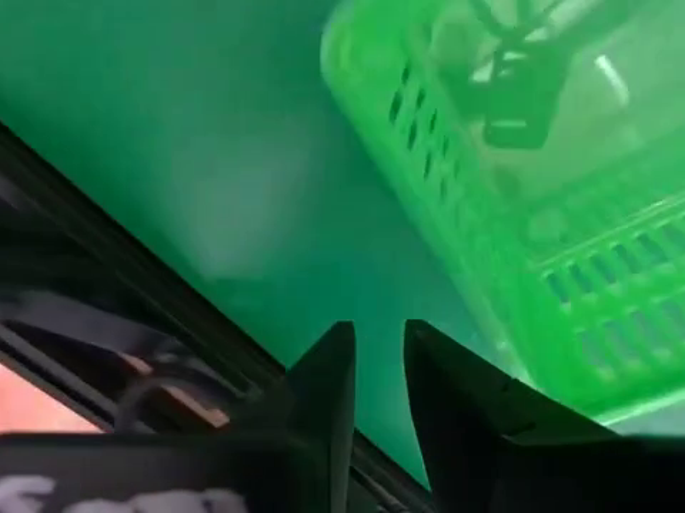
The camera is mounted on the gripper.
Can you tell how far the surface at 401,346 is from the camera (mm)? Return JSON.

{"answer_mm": 188}

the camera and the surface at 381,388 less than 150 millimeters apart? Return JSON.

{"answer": false}

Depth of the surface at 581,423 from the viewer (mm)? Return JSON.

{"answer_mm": 60}

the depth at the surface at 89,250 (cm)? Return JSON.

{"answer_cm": 16.5}

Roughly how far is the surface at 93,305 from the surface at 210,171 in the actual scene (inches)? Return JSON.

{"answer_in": 2.5}

